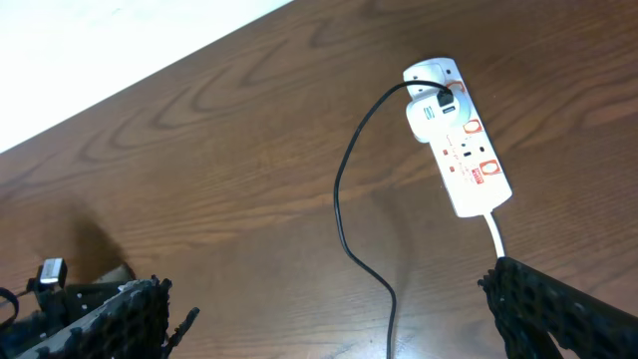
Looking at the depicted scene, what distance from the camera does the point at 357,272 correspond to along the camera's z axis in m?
0.435

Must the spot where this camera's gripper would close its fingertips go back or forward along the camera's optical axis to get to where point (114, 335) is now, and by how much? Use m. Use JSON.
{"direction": "back", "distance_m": 0.024}

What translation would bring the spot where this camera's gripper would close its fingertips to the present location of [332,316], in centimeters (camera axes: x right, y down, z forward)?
(2.2, 15.3, 34.2)

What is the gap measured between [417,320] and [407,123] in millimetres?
256

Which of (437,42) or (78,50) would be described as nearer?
(437,42)

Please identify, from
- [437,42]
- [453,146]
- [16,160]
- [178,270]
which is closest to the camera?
[453,146]

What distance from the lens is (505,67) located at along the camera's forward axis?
0.414 m

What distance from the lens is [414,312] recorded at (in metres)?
0.403

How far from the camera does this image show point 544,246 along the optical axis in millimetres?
368

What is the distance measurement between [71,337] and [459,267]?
40.5 centimetres

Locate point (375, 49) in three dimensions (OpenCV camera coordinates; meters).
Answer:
(0.088, -0.190, 0.477)

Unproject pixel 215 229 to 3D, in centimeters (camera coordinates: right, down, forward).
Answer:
(-16.2, 8.4, 52.3)

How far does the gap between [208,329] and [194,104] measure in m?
0.380

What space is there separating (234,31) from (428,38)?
0.334m

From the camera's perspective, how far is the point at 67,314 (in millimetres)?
468

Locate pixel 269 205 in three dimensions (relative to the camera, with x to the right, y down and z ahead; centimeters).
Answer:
(-7.1, 4.3, 49.6)

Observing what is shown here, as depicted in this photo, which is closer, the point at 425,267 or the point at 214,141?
the point at 425,267

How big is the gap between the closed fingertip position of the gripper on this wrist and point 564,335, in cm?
5.9

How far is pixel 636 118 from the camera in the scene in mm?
360

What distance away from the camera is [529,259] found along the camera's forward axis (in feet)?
1.217

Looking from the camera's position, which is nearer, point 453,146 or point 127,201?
point 453,146

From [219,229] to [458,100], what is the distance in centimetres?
39.2

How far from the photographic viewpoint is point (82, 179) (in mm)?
652

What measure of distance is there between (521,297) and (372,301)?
1.218 feet

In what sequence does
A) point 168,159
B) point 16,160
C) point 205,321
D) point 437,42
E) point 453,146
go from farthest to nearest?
point 16,160
point 168,159
point 205,321
point 437,42
point 453,146

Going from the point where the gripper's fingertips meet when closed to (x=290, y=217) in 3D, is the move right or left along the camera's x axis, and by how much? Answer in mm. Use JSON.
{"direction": "left", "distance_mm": 38}

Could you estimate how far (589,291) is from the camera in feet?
1.141
